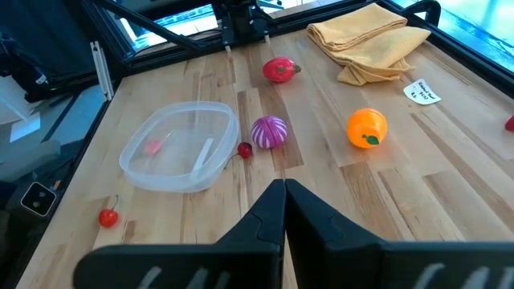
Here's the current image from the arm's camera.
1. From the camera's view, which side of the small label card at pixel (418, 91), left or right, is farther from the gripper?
Right.
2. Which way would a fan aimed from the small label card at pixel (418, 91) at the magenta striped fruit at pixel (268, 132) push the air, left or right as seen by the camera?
Left.
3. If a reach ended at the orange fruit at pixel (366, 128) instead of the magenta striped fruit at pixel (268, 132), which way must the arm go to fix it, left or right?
Left.
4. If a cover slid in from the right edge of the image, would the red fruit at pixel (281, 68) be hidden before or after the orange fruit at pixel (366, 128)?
After.
